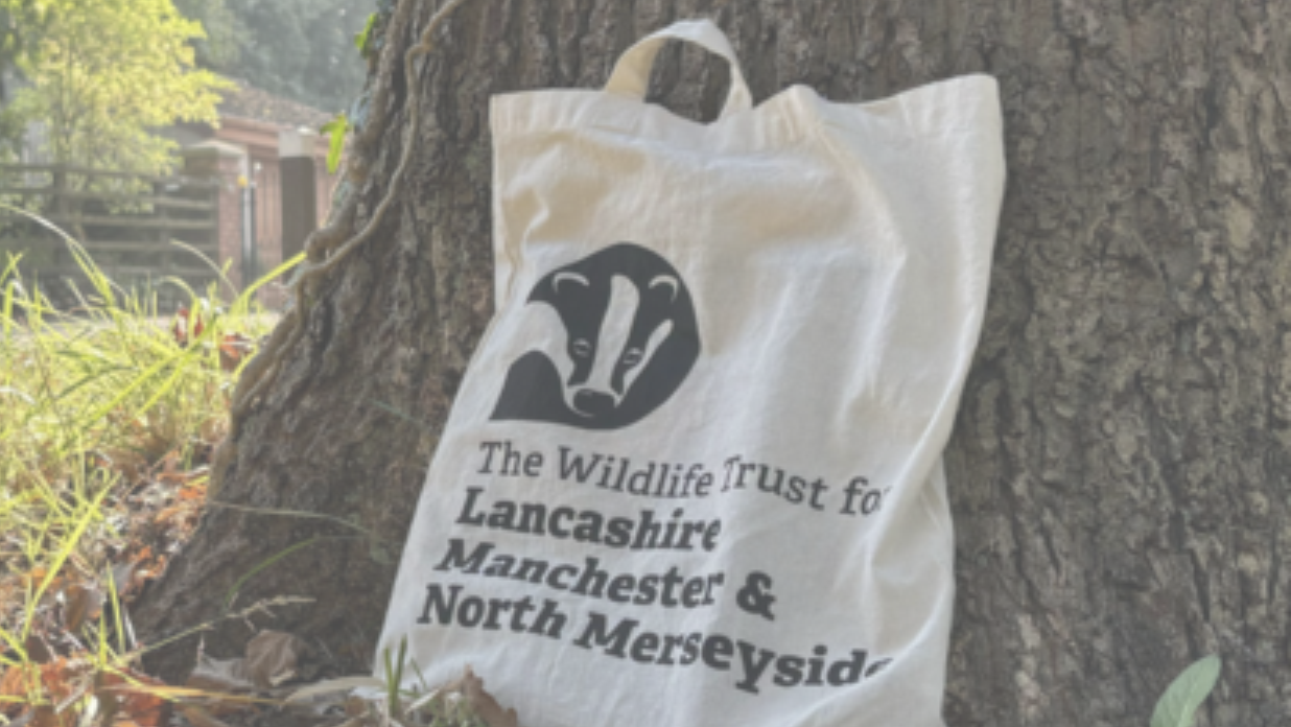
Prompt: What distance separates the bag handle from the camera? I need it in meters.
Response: Around 1.2 m.

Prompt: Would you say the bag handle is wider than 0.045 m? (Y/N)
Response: Y

